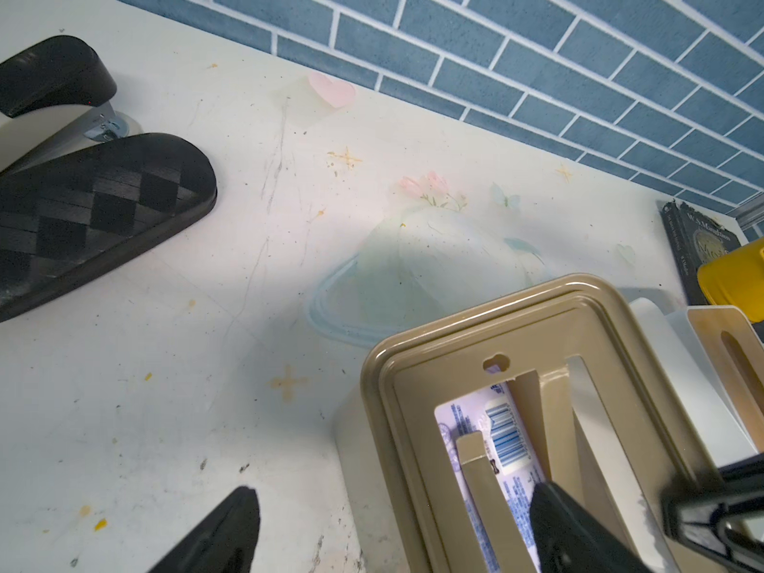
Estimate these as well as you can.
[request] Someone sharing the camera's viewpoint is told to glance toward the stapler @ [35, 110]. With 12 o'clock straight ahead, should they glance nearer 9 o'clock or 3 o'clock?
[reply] 9 o'clock.
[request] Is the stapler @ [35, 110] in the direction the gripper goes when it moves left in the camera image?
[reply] Yes.
